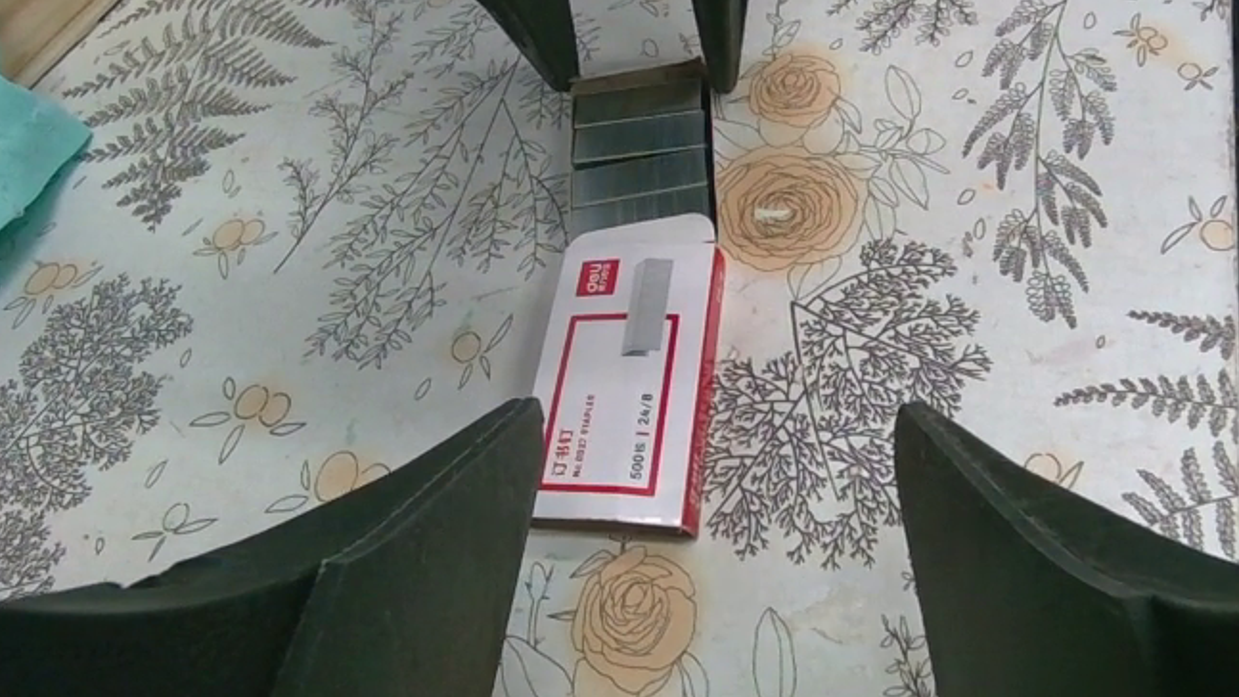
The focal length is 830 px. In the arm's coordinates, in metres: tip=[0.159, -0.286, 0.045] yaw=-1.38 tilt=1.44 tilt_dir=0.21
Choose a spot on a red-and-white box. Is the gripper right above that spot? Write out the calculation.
Red-and-white box: at (630, 341)
Spot straight below the gripper: (750, 484)
Gap right in the image: about -0.025 m
Gap up in the image: about 0.030 m
Image right, in the arm's axes = (cos(yaw), sin(yaw)) = (cos(-1.38), sin(-1.38)) = (0.190, -0.982)
Image up, in the arm's axes = (-sin(yaw), cos(yaw)) = (0.982, 0.190)
Move = gap right * image right + gap up * image up = -0.025 * (0.190, -0.982) + 0.030 * (0.982, 0.190) = (0.025, 0.030) m
Target = tip + move = (0.159, -0.286) + (0.025, 0.030) = (0.184, -0.256) m
Distance to move = sqrt(0.025^2 + 0.030^2) = 0.039 m
Lined up (within 0.02 m)? 0.039 >= 0.02, so no
